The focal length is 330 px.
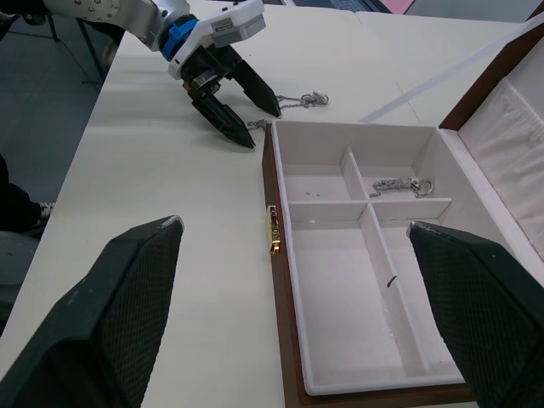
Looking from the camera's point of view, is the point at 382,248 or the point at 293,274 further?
the point at 382,248

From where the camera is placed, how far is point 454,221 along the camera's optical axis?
0.952 ft

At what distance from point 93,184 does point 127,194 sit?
0.04 m

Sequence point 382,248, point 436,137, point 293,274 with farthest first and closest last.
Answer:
point 436,137 → point 382,248 → point 293,274

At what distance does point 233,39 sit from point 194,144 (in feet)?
0.35

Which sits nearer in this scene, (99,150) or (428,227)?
(428,227)

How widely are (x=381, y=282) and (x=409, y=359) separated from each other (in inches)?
2.20

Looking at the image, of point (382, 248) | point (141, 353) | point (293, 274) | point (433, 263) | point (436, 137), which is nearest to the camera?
point (141, 353)

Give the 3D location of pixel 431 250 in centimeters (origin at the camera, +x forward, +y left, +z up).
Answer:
(9.2, -4.4, -1.3)

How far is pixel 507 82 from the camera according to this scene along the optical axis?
0.28 m

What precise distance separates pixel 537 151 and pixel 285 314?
0.730 ft

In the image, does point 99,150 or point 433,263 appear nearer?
point 433,263

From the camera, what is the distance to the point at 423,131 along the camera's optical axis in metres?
0.32

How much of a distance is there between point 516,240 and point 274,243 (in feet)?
0.58

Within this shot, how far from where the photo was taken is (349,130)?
0.31 m

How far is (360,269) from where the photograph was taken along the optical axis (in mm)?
264

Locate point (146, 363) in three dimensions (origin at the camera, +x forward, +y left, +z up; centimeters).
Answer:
(7.3, 2.7, -3.5)

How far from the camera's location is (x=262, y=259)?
0.26 m

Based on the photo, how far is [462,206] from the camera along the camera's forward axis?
0.925 feet

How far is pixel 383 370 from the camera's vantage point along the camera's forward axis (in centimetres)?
21.5

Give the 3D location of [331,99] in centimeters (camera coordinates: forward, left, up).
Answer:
(40.7, -7.5, 12.6)

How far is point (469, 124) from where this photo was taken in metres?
0.31

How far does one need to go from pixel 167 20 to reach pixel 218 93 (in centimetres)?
9.8
